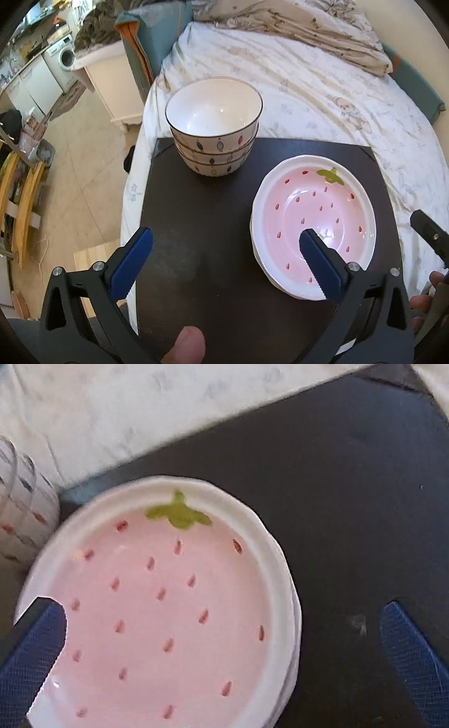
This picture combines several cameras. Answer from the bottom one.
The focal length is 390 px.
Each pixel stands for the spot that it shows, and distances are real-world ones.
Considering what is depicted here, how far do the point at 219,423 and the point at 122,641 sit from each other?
0.19 meters

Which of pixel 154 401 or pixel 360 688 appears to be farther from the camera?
pixel 154 401

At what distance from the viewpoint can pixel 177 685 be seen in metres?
0.22

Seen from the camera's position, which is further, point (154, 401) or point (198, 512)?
point (154, 401)

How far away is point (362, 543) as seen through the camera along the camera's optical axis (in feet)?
0.75

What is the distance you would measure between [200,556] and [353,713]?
0.438 ft

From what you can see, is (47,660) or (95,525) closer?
(47,660)

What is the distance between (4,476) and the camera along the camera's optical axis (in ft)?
0.85

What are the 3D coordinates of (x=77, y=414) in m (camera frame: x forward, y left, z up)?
(0.408, 0.174, 0.150)

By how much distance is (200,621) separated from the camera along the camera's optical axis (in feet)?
0.75

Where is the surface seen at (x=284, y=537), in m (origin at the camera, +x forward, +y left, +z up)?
(0.252, -0.039, 0.005)

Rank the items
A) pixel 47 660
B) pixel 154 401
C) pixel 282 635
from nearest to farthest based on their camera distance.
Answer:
pixel 47 660
pixel 282 635
pixel 154 401

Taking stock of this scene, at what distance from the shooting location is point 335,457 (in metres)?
0.26

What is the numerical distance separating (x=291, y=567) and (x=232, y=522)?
5.1 cm

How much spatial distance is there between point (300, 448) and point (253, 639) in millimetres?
146

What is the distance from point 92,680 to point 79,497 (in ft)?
0.60

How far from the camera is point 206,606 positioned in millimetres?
232

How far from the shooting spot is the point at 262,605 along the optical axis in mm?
205

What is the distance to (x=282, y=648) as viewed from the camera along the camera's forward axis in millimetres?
183

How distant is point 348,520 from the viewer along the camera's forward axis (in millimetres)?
238

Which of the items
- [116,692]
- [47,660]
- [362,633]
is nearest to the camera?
[47,660]

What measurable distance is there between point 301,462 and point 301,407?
55mm

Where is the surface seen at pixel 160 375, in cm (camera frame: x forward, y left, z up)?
(37.6, 6.9, 18.0)
